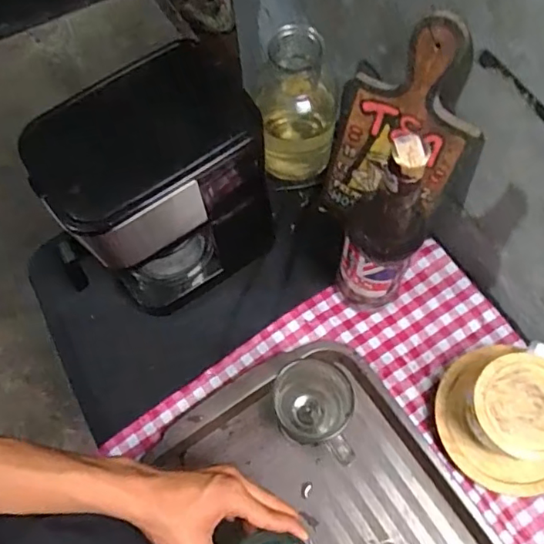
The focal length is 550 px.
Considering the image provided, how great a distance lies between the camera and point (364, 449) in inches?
24.17

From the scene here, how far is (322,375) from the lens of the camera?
0.571m

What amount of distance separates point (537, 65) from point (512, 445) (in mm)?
338

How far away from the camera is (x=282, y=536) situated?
18.05 inches

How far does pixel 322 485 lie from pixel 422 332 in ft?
0.695

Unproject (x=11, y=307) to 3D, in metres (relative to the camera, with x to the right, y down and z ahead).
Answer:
(-0.630, 0.087, 1.335)

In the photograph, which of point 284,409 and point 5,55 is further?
point 5,55

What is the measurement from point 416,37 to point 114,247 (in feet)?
1.105

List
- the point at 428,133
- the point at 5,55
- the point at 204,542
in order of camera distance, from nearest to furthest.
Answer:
the point at 204,542, the point at 428,133, the point at 5,55

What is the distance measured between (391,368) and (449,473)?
0.126 m

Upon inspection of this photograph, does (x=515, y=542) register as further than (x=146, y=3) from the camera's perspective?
No

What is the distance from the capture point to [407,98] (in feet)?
1.830

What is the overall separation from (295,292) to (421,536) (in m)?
0.301

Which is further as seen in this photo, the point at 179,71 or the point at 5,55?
the point at 5,55

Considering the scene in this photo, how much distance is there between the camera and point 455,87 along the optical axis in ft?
1.774

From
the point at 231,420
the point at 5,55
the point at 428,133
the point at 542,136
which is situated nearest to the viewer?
the point at 542,136

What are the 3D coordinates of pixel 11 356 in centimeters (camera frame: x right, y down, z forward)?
(-62.2, 20.1, 131.5)

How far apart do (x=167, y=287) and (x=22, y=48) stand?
121.3 cm

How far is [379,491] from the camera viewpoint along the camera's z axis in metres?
0.599

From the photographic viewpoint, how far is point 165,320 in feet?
2.229

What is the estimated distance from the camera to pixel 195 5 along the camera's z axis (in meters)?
1.799

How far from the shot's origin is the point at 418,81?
0.538m

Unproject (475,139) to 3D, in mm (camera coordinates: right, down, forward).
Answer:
(203, -133, 551)
